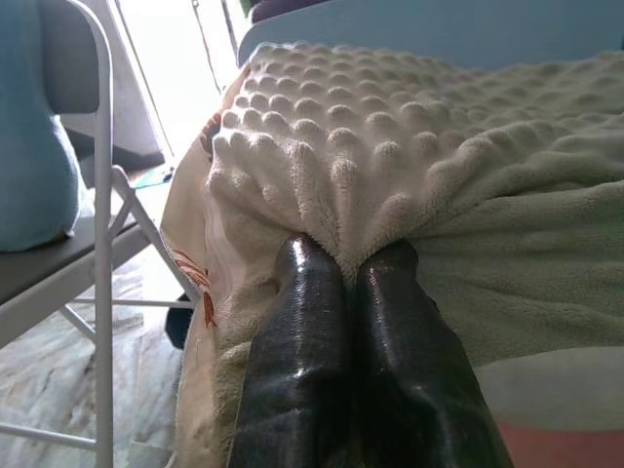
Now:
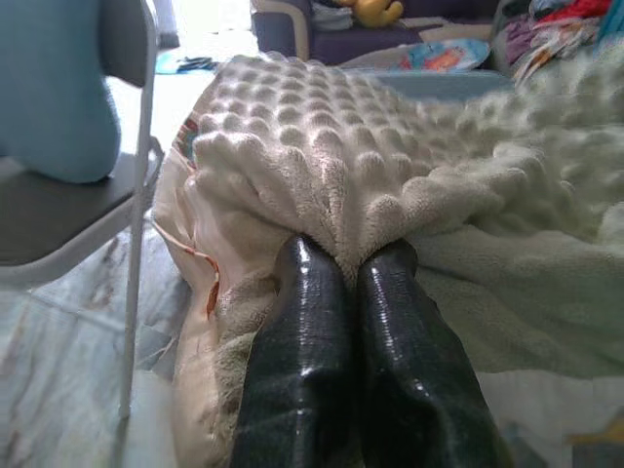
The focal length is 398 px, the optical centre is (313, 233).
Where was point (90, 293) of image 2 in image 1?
[65, 416]
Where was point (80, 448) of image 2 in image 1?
out of view
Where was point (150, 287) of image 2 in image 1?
[143, 392]
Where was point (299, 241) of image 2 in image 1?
moved
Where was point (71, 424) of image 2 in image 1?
out of view
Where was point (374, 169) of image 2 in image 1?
moved
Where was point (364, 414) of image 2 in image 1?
on the gripper
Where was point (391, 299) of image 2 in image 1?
on the gripper
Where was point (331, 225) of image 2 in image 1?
moved
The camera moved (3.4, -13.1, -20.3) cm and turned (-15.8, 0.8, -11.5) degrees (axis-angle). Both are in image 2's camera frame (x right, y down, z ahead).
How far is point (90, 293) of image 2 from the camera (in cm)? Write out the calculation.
Same point in image 1: (65, 416)
Lens distortion: small
Without the rotation = (65, 416) rotated by (15.8, -0.8, 11.5) degrees = (55, 248)
Parallax in y = 248 − 293 = -45 px
Pixels from centre = 248 − 233 = 15 px
Depth = (focal length × move down − pixels from centre × move ahead) / parallax = (398 × (-13.1) − 15 × (-20.3)) / (-45) = (-5213.8 − (-304.5)) / (-45) = -4909.3 / (-45) = 109.1 cm
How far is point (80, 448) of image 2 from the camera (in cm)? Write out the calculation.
Same point in image 1: out of view, so can't triangulate
Estimated depth ≈ 80.7 cm
